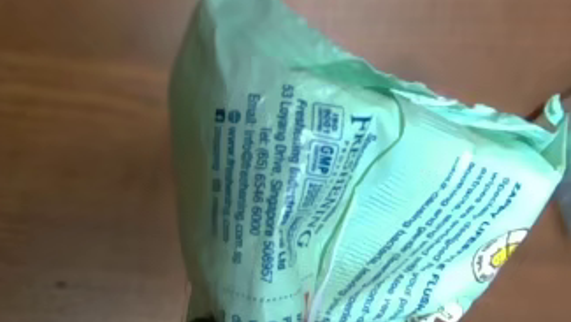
Prompt: how far away is the point at 498,21 from the camera in this shot
Answer in centimetres.
Response: 29.0 cm

Prompt: What is the depth value of the point at 310,117? Answer in centimetres.
Response: 7.7 cm

Prompt: If I drew a straight line from the point at 310,117 to the point at 498,21, how long would it be? Answer in centimetres.
Response: 24.5 cm

Prompt: What's the depth to the point at 129,125? Answer in centimetres.
Response: 25.9 cm

Prompt: Is the point at 83,132 more distant from the camera than 12 cm?
Response: Yep

Prompt: camera to the point at 76,197 distance pls
Answer in centimetres.
Response: 25.8 cm

